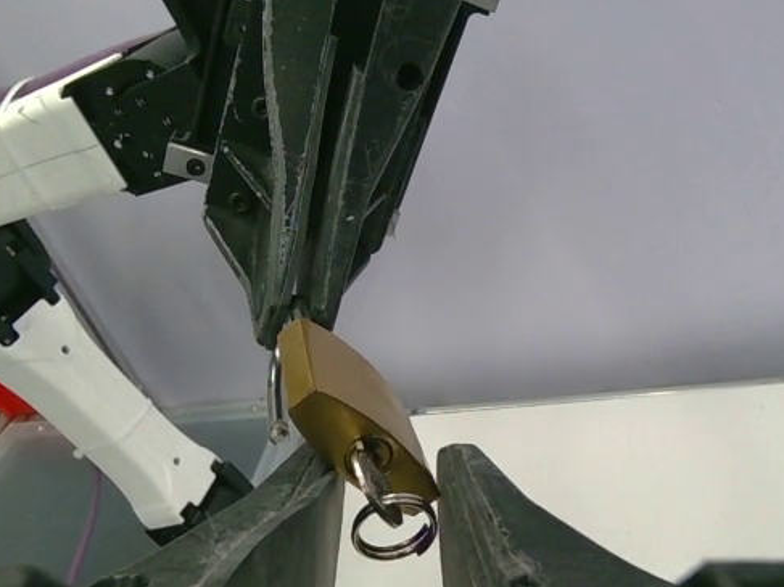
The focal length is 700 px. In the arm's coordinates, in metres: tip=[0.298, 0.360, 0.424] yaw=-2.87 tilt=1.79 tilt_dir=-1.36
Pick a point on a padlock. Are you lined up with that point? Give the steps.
Padlock: at (346, 410)
Going straight down, the gripper lands at: (388, 451)
Error right in the picture ≈ -0.002 m
Error up in the picture ≈ -0.011 m (as if seen from straight overhead; perspective puts the point's pixel above the landing spot)
Picture right, in the arm's axes = (cos(yaw), sin(yaw)) = (cos(-2.87), sin(-2.87)) = (-0.963, -0.268)
Picture up, in the arm's axes = (-sin(yaw), cos(yaw)) = (0.268, -0.963)
Move = error right · picture right + error up · picture up = -0.002 · (-0.963, -0.268) + (-0.011) · (0.268, -0.963) = (-0.001, 0.011) m
Goal = tip + move = (0.298, 0.360) + (-0.001, 0.011) = (0.297, 0.371) m
Length of the move = √((-0.001)² + 0.011²) = 0.011 m
Lined up (within 0.02 m)? 0.011 < 0.02, so yes
